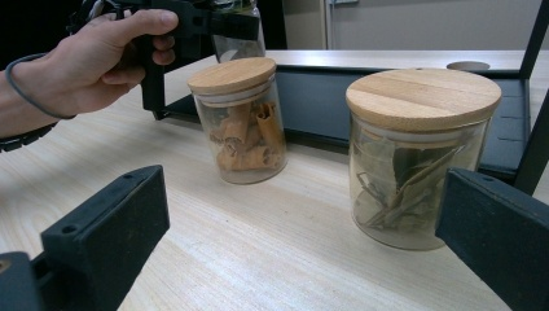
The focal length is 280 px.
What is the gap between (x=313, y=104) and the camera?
350 mm

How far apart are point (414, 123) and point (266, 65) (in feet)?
0.427

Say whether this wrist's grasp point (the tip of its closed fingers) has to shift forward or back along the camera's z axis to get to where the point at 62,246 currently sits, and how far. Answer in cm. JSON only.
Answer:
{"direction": "back", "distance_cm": 5.7}

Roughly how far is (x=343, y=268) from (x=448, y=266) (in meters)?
0.056

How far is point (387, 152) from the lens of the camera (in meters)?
0.142

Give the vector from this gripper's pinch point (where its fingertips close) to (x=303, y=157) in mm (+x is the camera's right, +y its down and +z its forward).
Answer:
(19, -5, 155)

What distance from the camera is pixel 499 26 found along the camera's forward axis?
52.69 inches

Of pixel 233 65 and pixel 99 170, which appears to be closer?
pixel 233 65

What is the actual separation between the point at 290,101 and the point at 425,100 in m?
0.242

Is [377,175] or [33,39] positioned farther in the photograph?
[33,39]

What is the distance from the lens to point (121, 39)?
26.7cm

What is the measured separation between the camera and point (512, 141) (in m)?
0.232

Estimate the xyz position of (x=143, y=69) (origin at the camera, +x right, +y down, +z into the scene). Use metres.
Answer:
(-0.150, -0.099, 0.321)

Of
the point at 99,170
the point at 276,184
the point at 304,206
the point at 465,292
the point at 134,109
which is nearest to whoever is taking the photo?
the point at 465,292

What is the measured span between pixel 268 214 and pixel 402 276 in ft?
0.313

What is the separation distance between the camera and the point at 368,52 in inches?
21.64

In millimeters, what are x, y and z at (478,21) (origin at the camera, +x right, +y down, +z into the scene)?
(1006, -661, 1377)

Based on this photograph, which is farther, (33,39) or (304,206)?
(33,39)

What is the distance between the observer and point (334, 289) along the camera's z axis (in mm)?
151

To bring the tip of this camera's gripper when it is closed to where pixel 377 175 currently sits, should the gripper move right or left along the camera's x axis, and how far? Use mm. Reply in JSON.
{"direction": "right", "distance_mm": 47}

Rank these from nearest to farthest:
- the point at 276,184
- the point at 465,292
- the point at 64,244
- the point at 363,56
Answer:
the point at 64,244
the point at 465,292
the point at 276,184
the point at 363,56

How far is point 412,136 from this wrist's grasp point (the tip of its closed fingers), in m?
0.061

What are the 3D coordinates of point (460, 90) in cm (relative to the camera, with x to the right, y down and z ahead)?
(9.4, -3.3, 14.2)

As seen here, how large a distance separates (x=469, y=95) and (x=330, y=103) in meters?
0.216

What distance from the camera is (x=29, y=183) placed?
30.4 cm

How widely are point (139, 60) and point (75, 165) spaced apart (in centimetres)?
14.3

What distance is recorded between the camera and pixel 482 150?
0.145 metres
